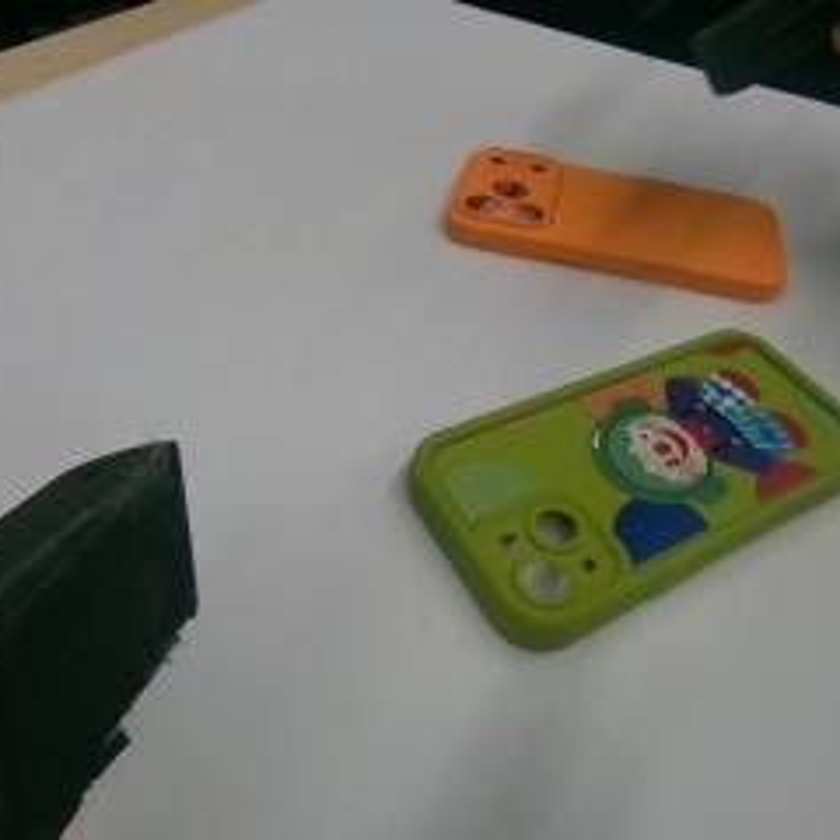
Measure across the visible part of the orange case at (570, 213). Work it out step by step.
Real span ~ 15.3 cm
Edges: (452, 191), (785, 255)
Span in pixels = sqrt((785 - 452)**2 + (255 - 191)**2) = 339 px
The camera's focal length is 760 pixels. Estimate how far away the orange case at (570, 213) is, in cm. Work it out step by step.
Depth = focal length * real span / span in pixels = 760 * 15.3 / 339 = 34.3 cm
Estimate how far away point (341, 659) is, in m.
0.20
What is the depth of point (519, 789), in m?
0.18
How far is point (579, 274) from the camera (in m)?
0.33
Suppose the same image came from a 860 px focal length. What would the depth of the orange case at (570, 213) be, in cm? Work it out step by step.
Depth = focal length * real span / span in pixels = 860 * 15.3 / 339 = 38.8 cm
